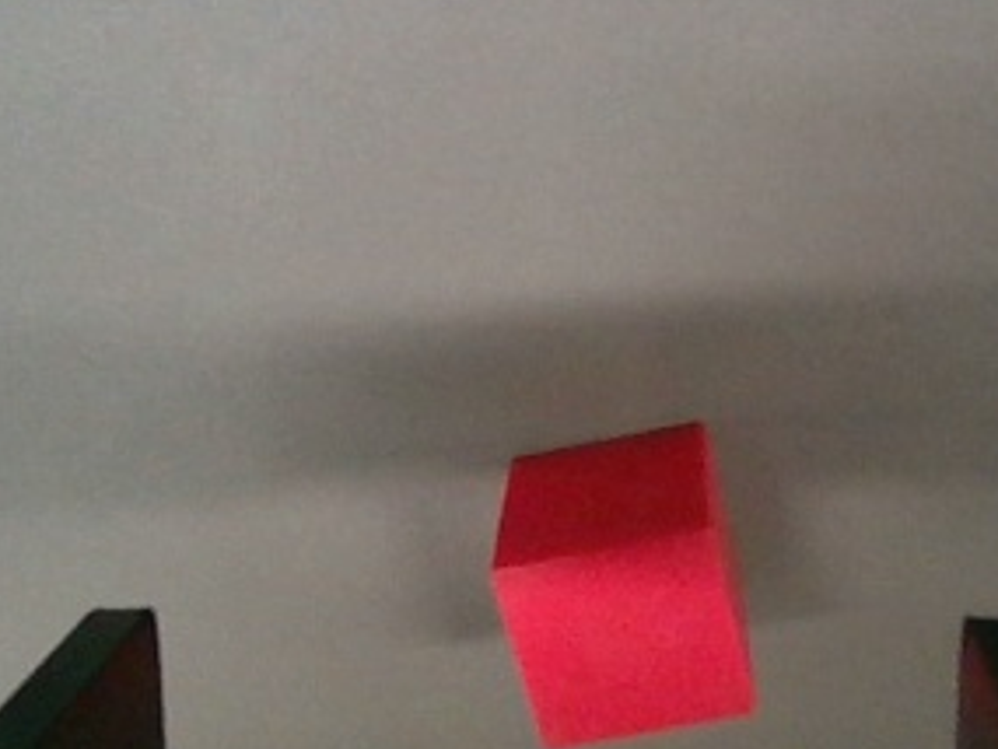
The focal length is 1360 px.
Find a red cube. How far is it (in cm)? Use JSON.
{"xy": [611, 568], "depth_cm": 19.2}
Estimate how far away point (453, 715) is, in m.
0.246
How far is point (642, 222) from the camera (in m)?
0.217
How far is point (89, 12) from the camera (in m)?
0.209
